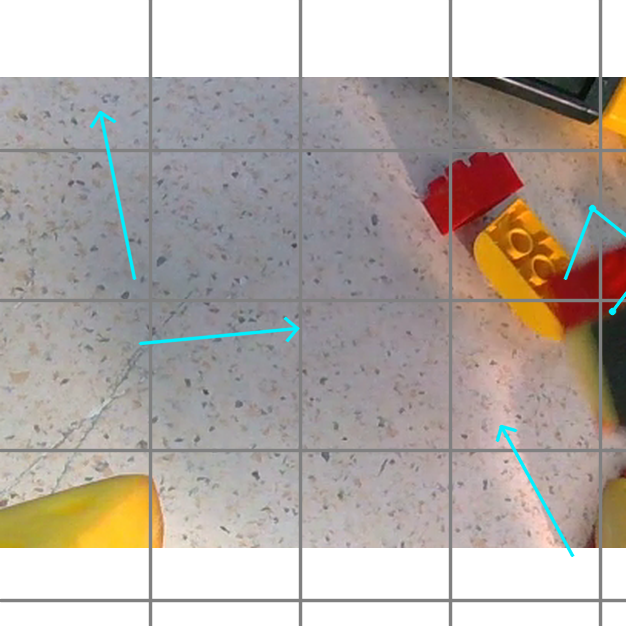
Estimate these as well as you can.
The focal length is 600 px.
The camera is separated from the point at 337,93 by 281 mm.
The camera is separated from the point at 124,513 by 85 mm.
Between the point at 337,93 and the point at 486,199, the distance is 88 mm.
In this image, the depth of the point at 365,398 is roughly 245 mm.
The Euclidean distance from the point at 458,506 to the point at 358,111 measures 184 mm.
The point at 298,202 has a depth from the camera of 259 mm.
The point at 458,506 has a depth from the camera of 245 mm.
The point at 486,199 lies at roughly 255 mm from the camera.
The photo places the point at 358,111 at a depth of 282 mm.
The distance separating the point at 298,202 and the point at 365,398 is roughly 88 mm.
